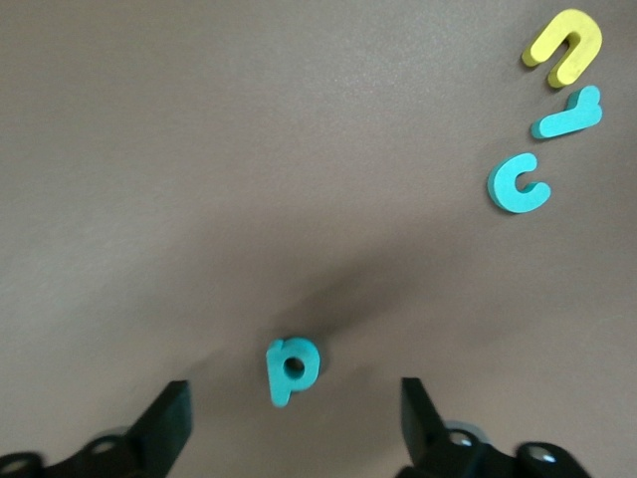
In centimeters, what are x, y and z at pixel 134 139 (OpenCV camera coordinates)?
(-8.4, -4.6, 17.2)

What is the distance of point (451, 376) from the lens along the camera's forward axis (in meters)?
0.190

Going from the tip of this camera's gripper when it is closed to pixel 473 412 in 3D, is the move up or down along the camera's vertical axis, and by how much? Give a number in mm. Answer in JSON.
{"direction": "down", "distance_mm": 23}

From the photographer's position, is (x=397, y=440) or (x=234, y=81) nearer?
(x=234, y=81)

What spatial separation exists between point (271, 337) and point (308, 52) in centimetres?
13.1

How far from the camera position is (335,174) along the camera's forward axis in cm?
17.2

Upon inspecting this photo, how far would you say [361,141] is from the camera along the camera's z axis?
0.169 metres

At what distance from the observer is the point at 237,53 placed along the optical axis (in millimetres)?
163

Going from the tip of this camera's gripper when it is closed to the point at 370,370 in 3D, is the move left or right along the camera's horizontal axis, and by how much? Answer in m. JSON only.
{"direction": "right", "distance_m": 0.035}

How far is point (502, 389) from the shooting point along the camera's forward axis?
191 millimetres

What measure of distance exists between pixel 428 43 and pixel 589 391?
18.3 centimetres

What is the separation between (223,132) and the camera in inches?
6.71

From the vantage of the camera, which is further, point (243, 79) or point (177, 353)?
point (177, 353)

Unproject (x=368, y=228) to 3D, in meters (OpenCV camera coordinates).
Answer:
(0.022, -0.007, 0.177)

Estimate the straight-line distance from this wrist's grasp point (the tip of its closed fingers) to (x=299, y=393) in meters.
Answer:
0.034

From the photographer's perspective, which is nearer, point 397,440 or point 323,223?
point 323,223

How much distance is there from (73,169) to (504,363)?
224 mm

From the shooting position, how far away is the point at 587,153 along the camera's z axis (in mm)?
167

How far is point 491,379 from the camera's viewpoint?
19.0 cm

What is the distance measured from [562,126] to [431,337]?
10.9 centimetres

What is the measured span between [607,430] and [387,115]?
192 millimetres

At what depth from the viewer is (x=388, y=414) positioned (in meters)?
0.196

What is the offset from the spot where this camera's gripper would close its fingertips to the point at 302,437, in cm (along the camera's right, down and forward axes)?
(0.0, 3.9, 3.6)

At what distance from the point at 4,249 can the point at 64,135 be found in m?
0.064

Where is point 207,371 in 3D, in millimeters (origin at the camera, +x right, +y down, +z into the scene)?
(-58, 65, 194)
